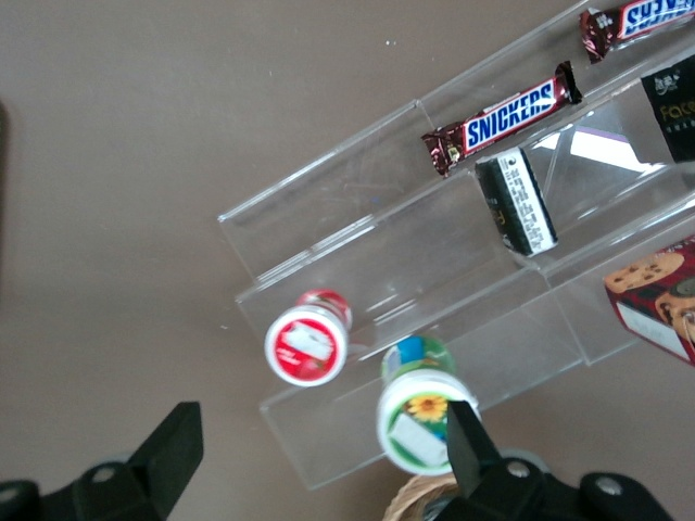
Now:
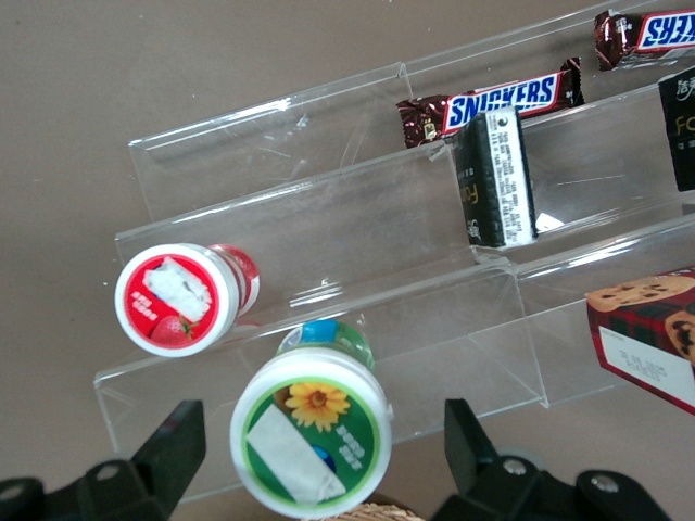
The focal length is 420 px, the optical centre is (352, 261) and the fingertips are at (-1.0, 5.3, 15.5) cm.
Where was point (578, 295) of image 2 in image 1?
[598, 278]
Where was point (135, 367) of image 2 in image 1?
[288, 395]
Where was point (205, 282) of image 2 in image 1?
[325, 333]
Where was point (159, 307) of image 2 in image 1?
[298, 356]
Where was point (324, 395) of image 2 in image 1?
[431, 401]
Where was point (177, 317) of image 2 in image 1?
[312, 359]
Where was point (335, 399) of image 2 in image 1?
[438, 403]
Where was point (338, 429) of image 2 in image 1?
[444, 420]
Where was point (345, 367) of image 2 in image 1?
[438, 381]
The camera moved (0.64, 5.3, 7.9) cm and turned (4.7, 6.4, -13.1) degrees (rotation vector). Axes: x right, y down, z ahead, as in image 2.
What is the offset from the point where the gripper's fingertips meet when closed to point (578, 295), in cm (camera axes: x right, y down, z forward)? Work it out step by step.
Match in image 1: (598, 278)
Lens distortion: small
With the camera's turn undone = (598, 278) rotated by (-4.7, -6.4, 13.1) degrees = (528, 358)
Parallax in y = 358 - 295 = 63 px
Pixels from centre = 358 - 261 = 97 px
Depth = (focal length * move down - pixels from centre * move ahead) / parallax = (420 * 5.3 - 97 * 7.9) / 63 = (2226 - 766.3) / 63 = 1459.7 / 63 = 23.2 cm
Right of the camera = (x - centre x) * depth / focal length = (578 - 352) * 23.2 / 420 = 12.5 cm
Down from the camera = (y - centre y) * depth / focal length = (295 - 261) * 23.2 / 420 = 1.9 cm
Offset = (right, down, depth) - fingertips = (12.5, 1.9, 23.2) - (-1.0, 5.3, 15.5) = (13.5, -3.4, 7.7) cm
Between the fingers? no
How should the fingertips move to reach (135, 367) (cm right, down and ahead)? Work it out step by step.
Match in image 1: (288, 395)
Lens distortion: small
With the camera's turn undone = (288, 395) rotated by (-4.7, -6.4, 13.1) degrees = (202, 413)
Parallax in x = 202 - 135 = 67 px
Pixels from centre = 202 - 352 = -150 px
Depth = (focal length * move right - pixels from centre * move ahead) / parallax = (420 * 0.64 - (-150) * 7.9) / 67 = (268.8 - (-1185)) / 67 = 1453.8 / 67 = 21.7 cm
Right of the camera = (x - centre x) * depth / focal length = (135 - 352) * 21.7 / 420 = -11.2 cm
Down from the camera = (y - centre y) * depth / focal length = (367 - 261) * 21.7 / 420 = 5.5 cm
Offset = (right, down, depth) - fingertips = (-11.2, 5.5, 21.7) - (-1.0, 5.3, 15.5) = (-10.2, 0.2, 6.2) cm
Between the fingers? no
